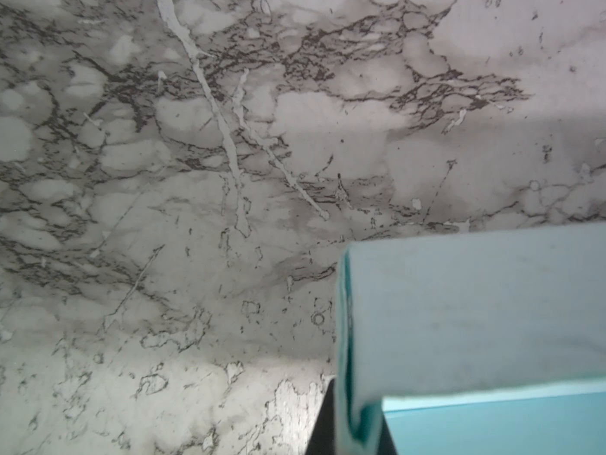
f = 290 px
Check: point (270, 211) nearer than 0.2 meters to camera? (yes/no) yes
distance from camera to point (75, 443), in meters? 0.155 meters
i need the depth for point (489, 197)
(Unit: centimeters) 13.1 centimeters
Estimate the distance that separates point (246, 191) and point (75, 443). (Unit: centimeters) 13.7 centimeters
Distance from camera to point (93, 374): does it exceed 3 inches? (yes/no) yes
